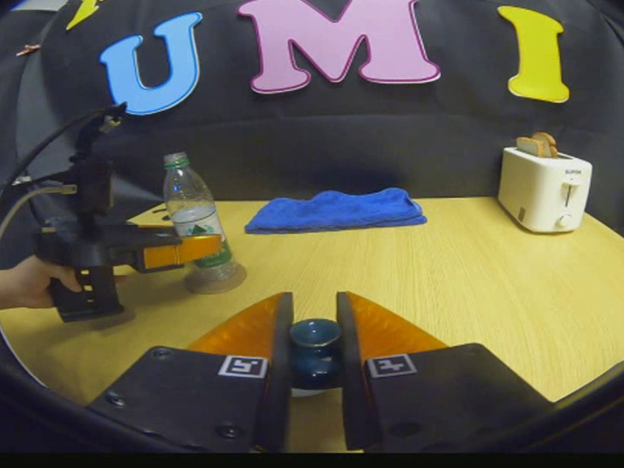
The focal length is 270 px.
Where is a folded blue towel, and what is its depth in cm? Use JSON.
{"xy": [336, 210], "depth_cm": 56.1}
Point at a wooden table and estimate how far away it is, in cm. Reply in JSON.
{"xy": [492, 284], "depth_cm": 29.7}
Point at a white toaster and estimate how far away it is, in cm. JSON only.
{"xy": [543, 189], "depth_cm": 35.4}
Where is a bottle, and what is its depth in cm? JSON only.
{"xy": [192, 211], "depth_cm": 32.7}
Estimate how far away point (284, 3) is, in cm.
43.4
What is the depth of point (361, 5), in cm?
41.9
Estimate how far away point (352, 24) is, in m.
0.442
